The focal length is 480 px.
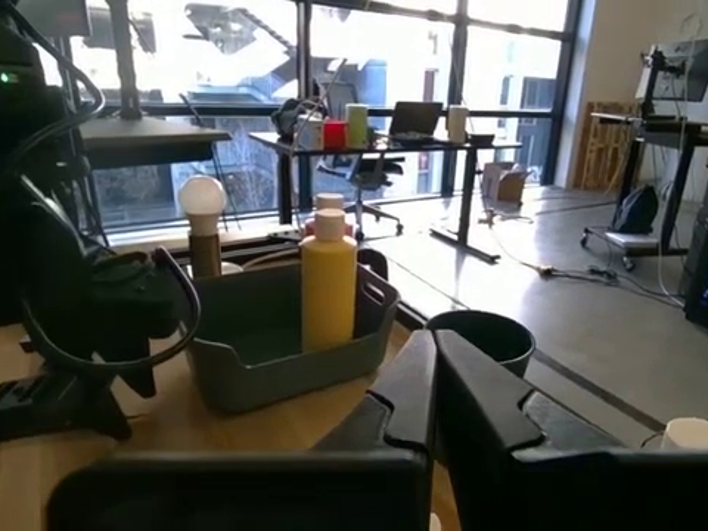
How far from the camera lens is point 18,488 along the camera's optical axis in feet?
1.157

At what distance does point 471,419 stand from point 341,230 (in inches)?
14.20

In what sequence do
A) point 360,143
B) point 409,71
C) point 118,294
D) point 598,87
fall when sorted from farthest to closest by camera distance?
point 598,87, point 409,71, point 360,143, point 118,294

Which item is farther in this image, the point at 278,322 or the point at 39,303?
the point at 278,322

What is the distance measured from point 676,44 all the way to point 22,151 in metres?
3.510

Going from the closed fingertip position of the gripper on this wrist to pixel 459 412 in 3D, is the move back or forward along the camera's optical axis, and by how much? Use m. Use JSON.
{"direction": "back", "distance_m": 0.029}

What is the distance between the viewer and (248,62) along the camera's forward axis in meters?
3.415

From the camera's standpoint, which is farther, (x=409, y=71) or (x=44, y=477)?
(x=409, y=71)

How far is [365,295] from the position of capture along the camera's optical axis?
0.534 m

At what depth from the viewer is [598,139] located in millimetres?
5121

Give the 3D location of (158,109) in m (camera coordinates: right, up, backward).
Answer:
(-1.290, 1.035, -3.281)

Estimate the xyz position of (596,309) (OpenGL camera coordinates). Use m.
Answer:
(1.351, -0.242, -2.543)

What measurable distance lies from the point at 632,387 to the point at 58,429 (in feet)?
6.905

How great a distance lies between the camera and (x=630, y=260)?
10.457 feet

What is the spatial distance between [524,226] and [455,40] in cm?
173.9

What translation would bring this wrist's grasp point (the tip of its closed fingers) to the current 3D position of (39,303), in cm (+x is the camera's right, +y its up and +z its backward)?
(-18.8, -0.2, -16.1)

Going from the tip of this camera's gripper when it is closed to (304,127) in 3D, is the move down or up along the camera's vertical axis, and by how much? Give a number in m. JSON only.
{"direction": "up", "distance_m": 0.706}

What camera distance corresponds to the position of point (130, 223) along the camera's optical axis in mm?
3363

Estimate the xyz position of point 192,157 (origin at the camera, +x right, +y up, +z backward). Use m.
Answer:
(-0.373, 0.253, -1.145)

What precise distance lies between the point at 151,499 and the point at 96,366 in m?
0.331

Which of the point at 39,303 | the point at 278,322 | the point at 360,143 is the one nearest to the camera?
the point at 39,303

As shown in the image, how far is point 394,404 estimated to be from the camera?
6.9cm

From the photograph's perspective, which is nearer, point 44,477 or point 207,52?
point 44,477

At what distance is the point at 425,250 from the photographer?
11.025ft

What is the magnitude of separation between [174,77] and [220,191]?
302.8 cm

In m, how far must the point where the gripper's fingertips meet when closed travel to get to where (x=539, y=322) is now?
2.476

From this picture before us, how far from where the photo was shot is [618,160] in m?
5.259
